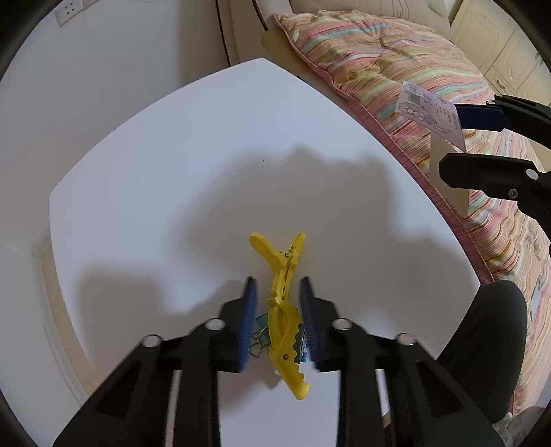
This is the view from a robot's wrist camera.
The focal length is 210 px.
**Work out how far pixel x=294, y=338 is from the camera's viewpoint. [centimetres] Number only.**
10.6

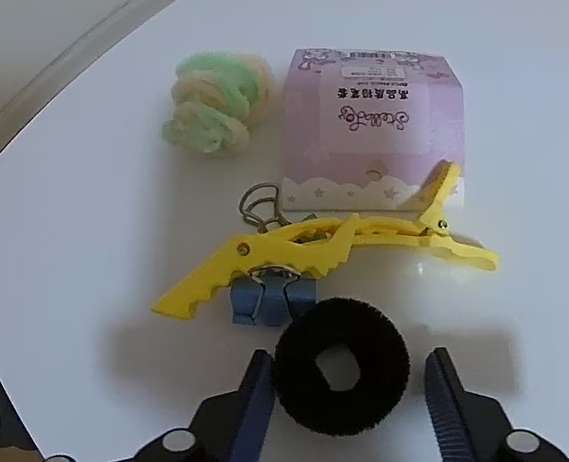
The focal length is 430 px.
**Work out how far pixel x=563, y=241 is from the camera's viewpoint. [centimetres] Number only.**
12.9

